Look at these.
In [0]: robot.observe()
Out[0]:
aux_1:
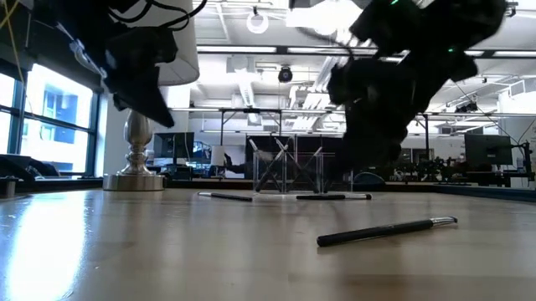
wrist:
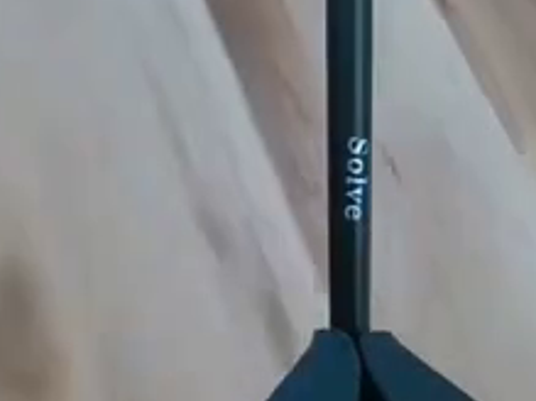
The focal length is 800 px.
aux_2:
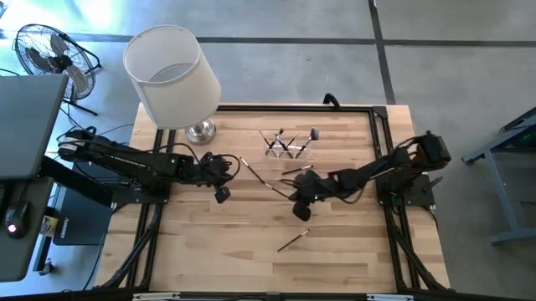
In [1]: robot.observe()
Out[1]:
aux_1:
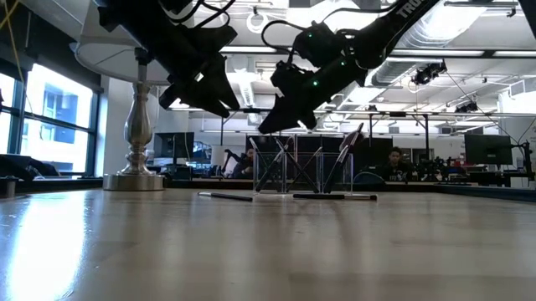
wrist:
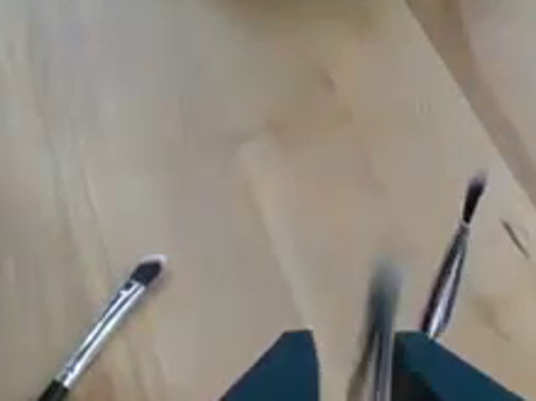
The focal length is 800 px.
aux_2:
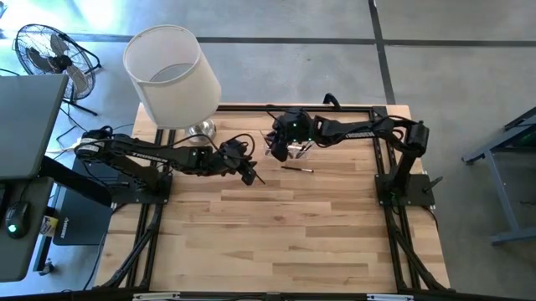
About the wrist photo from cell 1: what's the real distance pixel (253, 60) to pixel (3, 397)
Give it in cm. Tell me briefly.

Straight-line distance, pixel (253, 60) to pixel (3, 397): 16.0 cm.

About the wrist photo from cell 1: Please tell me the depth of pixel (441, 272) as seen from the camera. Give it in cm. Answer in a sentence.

The estimated depth of pixel (441, 272) from the camera is 25.5 cm.

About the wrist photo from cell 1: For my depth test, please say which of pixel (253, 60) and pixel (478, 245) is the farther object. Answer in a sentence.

As for pixel (253, 60) and pixel (478, 245), the farther away is pixel (253, 60).

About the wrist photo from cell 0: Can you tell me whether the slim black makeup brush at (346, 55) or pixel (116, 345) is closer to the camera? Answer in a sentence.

When the slim black makeup brush at (346, 55) and pixel (116, 345) are compared by distance to the camera, the closer is the slim black makeup brush at (346, 55).

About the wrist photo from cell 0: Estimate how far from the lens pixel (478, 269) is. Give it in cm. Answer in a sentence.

The scene depth at pixel (478, 269) is 14.3 cm.

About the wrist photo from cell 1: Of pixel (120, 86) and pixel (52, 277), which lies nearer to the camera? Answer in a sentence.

For pixel (120, 86) versus pixel (52, 277), closer to the camera is pixel (52, 277).

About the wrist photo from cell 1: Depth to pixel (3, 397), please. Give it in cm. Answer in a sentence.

The camera's distance to pixel (3, 397) comes out to 24.4 cm.

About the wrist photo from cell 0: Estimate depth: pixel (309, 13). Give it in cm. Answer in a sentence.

From where the picture was taken, pixel (309, 13) is about 17.4 cm away.

